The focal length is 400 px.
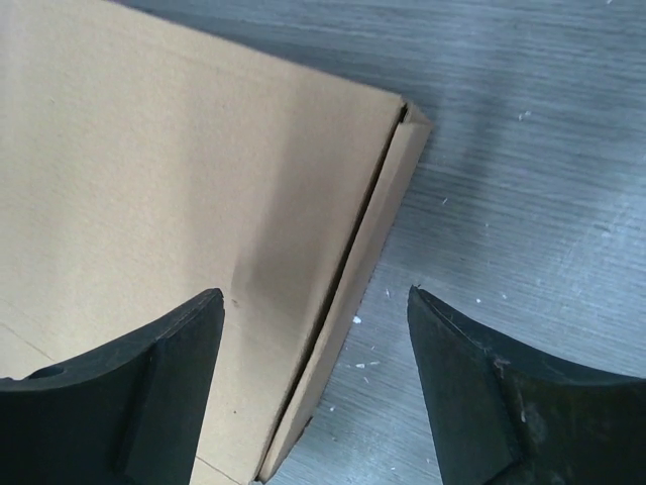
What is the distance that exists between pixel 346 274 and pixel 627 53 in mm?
134

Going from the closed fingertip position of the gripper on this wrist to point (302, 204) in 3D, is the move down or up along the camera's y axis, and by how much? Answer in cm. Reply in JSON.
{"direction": "up", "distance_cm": 3.3}

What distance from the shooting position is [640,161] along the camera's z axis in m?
0.15

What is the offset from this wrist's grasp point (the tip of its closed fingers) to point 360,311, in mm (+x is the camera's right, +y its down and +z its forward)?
(26, 18, 68)

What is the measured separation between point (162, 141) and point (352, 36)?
0.10 m

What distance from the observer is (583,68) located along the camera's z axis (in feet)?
0.50

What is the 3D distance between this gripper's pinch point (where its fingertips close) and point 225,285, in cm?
3.9

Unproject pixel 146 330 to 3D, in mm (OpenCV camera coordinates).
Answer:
(-44, 21, 101)

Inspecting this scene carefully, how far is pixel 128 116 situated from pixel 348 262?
11.0 cm

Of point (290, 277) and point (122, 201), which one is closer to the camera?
point (290, 277)

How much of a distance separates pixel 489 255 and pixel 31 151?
0.23 metres

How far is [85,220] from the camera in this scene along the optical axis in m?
0.19

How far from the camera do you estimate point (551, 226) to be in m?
0.17

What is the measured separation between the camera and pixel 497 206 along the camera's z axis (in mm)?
178

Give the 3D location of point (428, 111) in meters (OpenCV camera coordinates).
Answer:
(0.050, -0.061, 0.179)

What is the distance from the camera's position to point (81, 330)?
8.04 inches

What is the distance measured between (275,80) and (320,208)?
4.8 cm

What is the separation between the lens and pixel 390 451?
0.23m

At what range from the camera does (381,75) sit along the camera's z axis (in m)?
0.18

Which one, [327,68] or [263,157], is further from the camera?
[327,68]

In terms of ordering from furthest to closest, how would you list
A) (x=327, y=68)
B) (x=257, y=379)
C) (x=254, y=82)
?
(x=327, y=68) → (x=257, y=379) → (x=254, y=82)

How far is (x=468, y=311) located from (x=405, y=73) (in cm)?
11.7

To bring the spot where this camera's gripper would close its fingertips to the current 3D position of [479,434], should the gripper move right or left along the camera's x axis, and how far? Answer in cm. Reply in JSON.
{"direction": "right", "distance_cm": 3.7}

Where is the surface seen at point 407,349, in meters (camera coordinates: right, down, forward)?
(0.048, 0.055, 0.213)

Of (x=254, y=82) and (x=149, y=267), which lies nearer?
(x=254, y=82)

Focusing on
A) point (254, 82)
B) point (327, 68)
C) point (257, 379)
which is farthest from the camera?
point (327, 68)

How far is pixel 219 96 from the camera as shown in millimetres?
148
